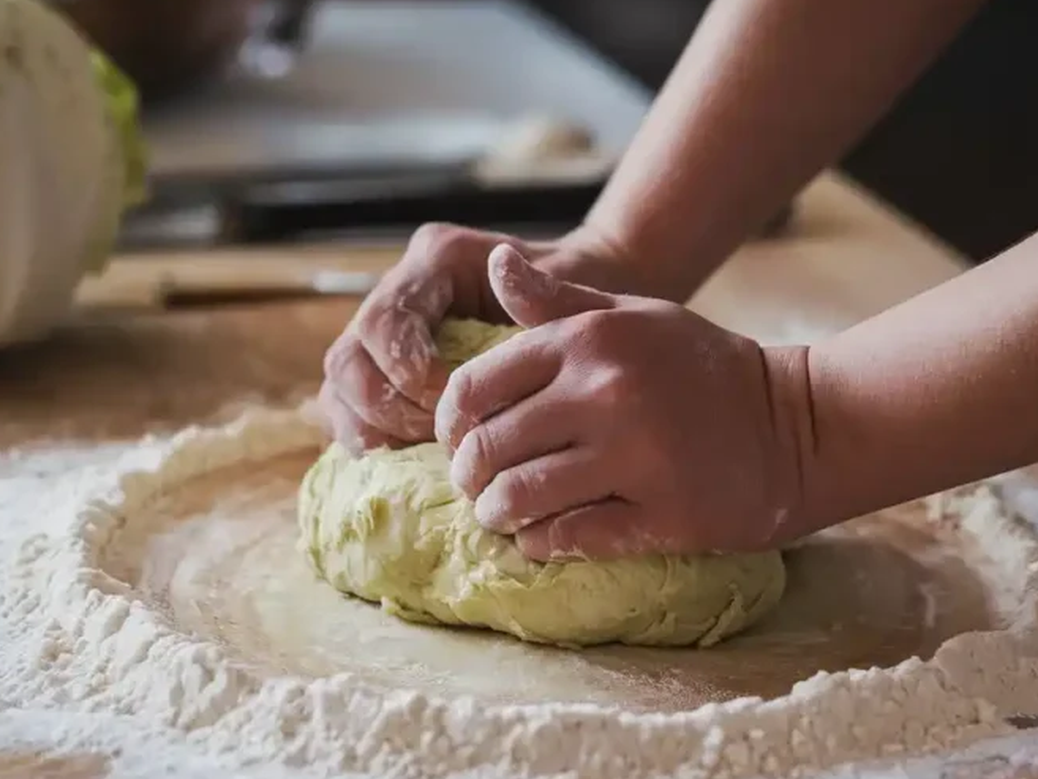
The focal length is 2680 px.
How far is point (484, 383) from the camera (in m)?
1.096
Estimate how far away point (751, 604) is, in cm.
112.9
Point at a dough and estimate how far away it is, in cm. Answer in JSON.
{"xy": [487, 574], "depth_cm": 111.1}
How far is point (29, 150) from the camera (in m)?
1.363
